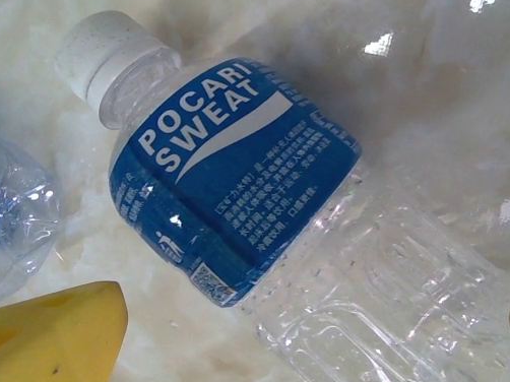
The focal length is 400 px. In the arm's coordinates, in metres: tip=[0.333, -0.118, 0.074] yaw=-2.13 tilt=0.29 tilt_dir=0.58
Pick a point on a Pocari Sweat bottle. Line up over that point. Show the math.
Pocari Sweat bottle: at (236, 178)
Going straight down, the gripper lands at: (361, 189)
Offset right in the picture ≈ -0.022 m
Offset up in the picture ≈ 0.026 m
Picture right, in the arm's axes = (cos(yaw), sin(yaw)) = (cos(-2.13), sin(-2.13)) = (-0.531, -0.848)
Picture up, in the arm's axes = (-sin(yaw), cos(yaw)) = (0.848, -0.531)
Move = offset right × picture right + offset up × picture up = -0.022 × (-0.531, -0.848) + 0.026 × (0.848, -0.531) = (0.034, 0.005) m
Goal = tip + move = (0.333, -0.118) + (0.034, 0.005) = (0.367, -0.113) m
Distance to move = √(0.034² + 0.005²) = 0.034 m
Already lined up (within 0.02 m)? 0.034 ≥ 0.02, so no
